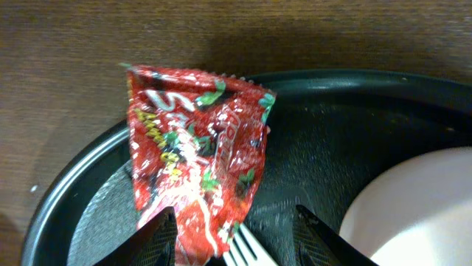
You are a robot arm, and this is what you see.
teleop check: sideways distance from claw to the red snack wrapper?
1.4 centimeters to the left.
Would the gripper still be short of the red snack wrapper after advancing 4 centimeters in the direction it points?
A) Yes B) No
B
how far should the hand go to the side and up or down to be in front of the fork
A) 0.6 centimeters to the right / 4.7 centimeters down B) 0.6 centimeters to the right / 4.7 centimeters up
A
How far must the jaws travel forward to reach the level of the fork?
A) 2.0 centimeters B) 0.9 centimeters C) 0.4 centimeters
A
